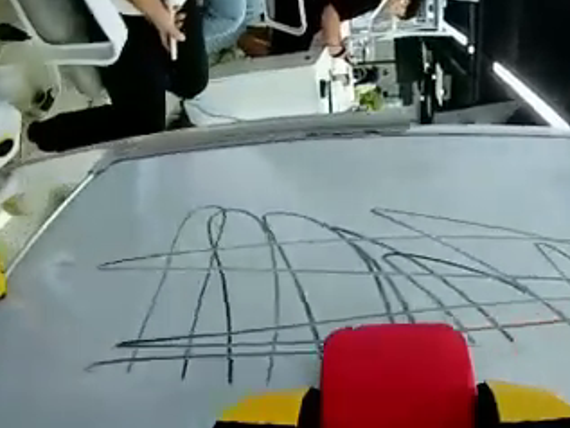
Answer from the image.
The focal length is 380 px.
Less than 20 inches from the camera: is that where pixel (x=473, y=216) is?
yes

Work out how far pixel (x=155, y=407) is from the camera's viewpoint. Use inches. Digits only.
5.4

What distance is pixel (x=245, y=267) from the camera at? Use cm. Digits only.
19.8

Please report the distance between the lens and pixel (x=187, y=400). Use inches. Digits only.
5.4

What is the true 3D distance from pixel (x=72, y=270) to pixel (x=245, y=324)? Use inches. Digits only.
5.6

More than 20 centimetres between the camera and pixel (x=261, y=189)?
yes

